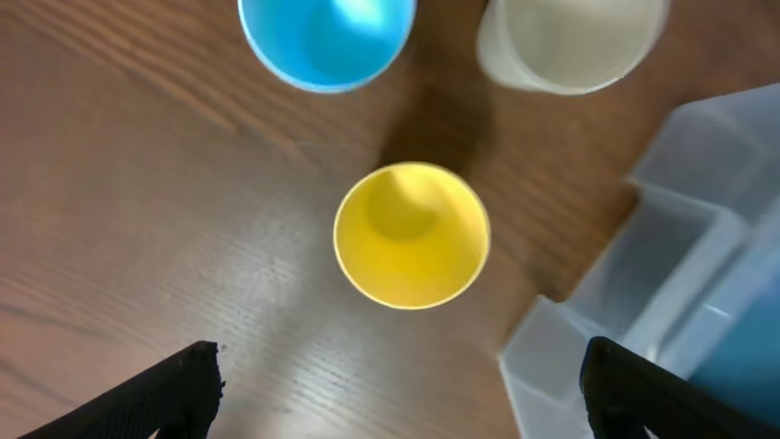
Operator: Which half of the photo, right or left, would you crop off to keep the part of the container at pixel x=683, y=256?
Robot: left
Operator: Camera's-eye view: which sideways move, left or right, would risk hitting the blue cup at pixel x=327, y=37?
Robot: left
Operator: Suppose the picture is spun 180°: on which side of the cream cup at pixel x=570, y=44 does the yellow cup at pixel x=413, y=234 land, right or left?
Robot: right
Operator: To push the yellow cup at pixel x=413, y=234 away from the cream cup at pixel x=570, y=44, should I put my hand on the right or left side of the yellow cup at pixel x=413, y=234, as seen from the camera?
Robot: right
